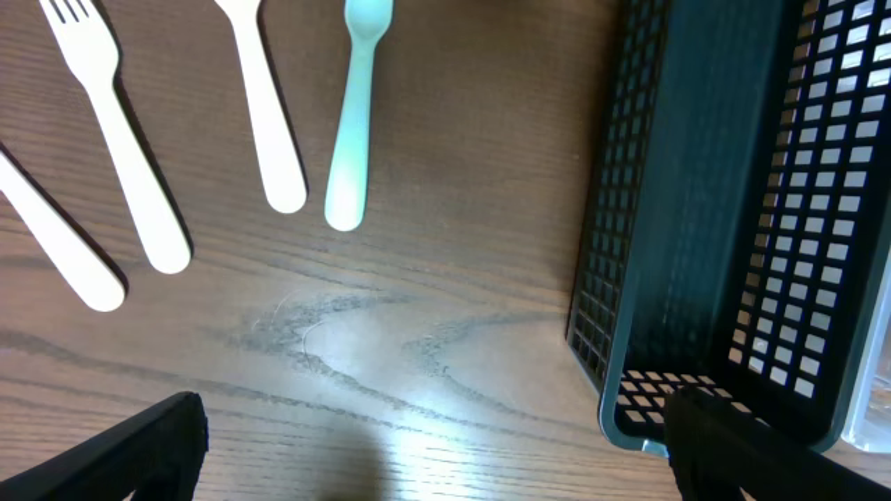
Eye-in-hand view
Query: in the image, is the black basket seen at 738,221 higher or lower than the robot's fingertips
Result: The black basket seen at 738,221 is higher in the image.
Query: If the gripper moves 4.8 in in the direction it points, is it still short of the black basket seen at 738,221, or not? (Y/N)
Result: Y.
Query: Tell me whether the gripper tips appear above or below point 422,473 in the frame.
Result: In the frame, the gripper tips are above point 422,473.
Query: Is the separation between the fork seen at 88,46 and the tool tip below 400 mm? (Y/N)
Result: Y.
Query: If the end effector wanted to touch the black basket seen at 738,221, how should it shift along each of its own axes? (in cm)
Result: Go 18.6 cm to the right, 3.8 cm down and 19.7 cm forward.
